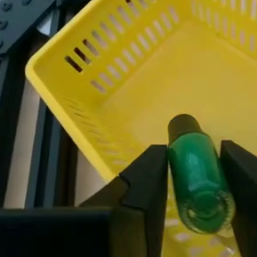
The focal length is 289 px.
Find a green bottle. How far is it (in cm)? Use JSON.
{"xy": [196, 176], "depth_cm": 8.6}
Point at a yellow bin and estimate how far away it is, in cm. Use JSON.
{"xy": [147, 53], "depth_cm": 19.8}
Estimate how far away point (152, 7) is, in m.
0.182
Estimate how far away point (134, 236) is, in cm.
5.0
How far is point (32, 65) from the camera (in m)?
0.154
